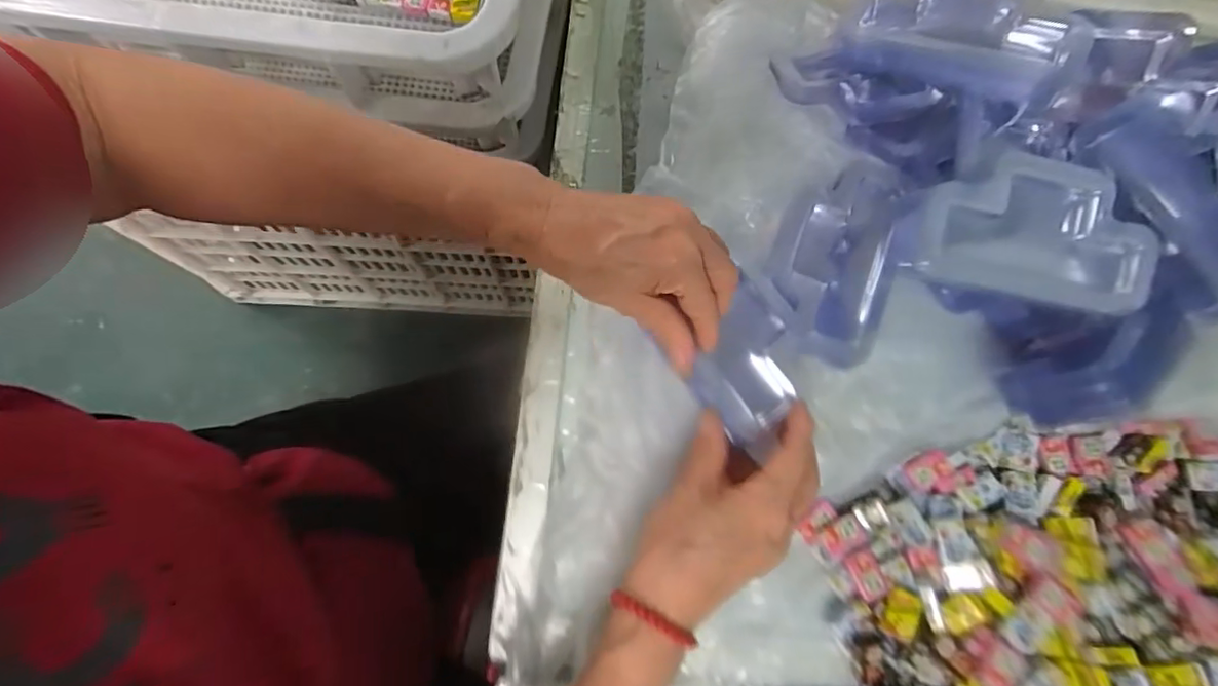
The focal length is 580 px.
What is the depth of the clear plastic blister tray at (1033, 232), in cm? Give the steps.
Opposite edges: (921, 207), (1160, 253)
Real span ≈ 13.9 cm
Span in pixels = sqrt((1160 - 921)^2 + (253 - 207)^2) = 243 px
Distance = focal length * real span / span in pixels = 580 * 13.9 / 243 = 33.2 cm
